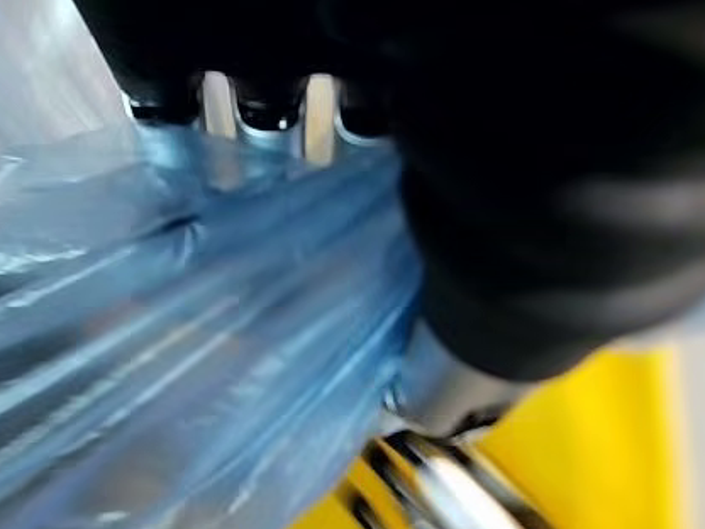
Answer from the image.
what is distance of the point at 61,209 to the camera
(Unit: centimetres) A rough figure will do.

approximately 14 cm

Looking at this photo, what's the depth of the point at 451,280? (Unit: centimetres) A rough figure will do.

approximately 7 cm

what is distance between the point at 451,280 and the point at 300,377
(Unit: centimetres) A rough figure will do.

approximately 6 cm

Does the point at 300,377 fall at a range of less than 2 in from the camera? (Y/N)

N

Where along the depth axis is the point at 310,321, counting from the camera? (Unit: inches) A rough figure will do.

approximately 5 in

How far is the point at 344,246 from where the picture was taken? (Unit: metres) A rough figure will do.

approximately 0.12 m

